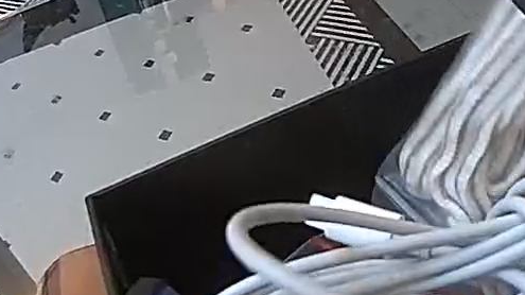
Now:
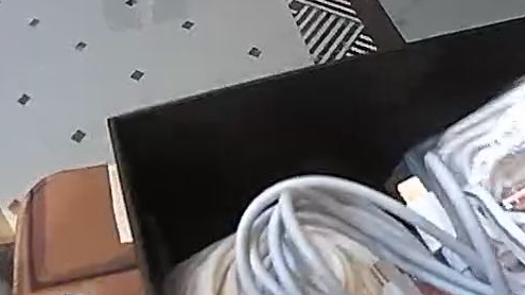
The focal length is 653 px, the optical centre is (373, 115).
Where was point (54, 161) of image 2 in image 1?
[68, 243]
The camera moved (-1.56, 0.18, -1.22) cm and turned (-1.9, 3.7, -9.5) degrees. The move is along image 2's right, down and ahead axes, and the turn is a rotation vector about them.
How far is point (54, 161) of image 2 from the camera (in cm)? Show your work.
Same point in image 1: (68, 243)
Lens distortion: too large to triangulate
Depth ≈ 25.8 cm
